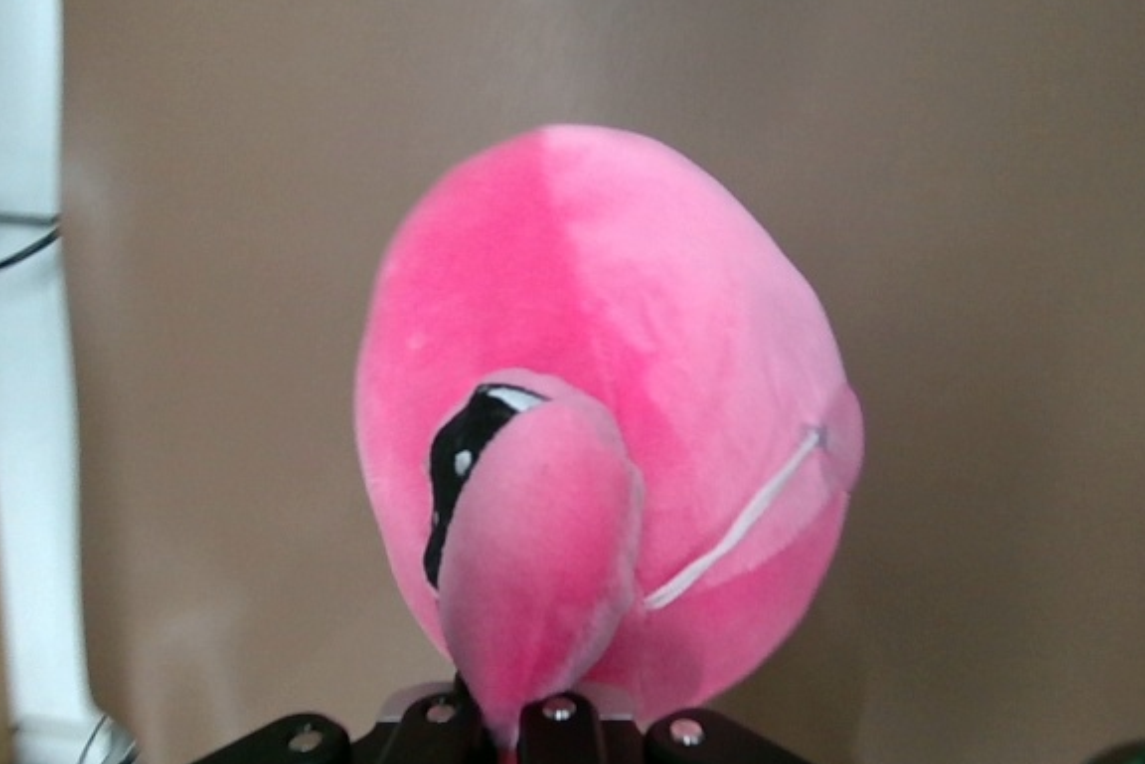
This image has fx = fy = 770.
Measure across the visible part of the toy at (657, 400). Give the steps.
Actual size: about 14.6 cm
Opposite edges: (375, 504), (832, 337)
Size in the image = sqrt((832 - 375)^2 + (504 - 337)^2) = 487 px
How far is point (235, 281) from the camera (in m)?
0.566
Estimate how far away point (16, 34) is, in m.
0.540
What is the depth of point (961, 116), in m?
0.508
